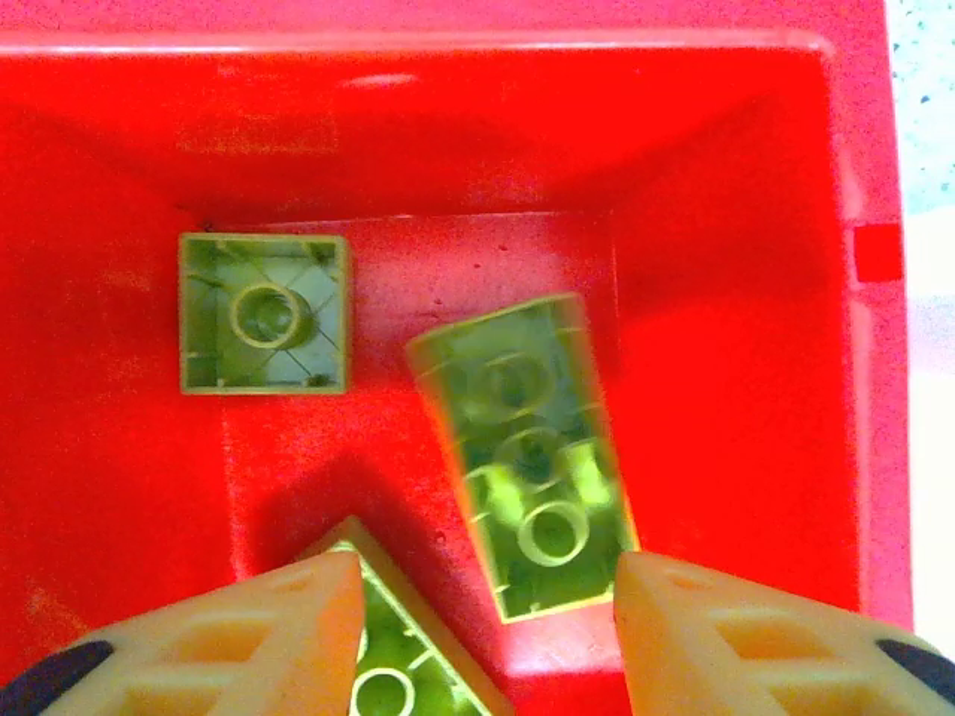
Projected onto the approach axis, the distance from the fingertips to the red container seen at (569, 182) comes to 58 millimeters.
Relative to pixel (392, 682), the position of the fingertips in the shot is higher.
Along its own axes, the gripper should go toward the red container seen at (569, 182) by 17 millimeters to the right and 52 millimeters up.
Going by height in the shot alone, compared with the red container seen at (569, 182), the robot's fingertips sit lower.
